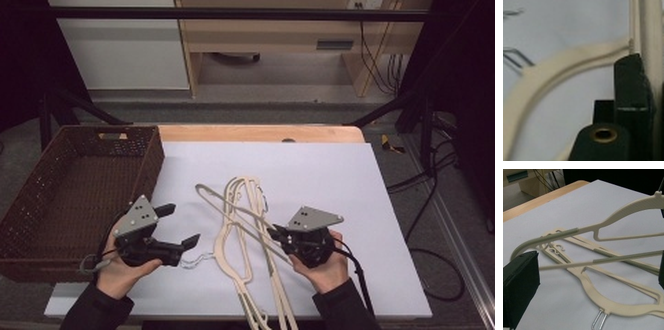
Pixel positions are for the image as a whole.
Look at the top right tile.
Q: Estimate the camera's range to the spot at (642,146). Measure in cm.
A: Somewhere near 7.9 centimeters.
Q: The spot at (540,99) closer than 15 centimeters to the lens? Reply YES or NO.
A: NO
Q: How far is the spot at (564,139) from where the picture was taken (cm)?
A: Roughly 23.4 centimeters.
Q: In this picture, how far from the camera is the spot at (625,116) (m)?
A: The spot at (625,116) sits about 0.079 meters away.
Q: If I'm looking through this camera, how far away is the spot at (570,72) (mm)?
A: 267 millimeters, roughly.
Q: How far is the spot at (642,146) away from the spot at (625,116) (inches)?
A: ~0.3 inches
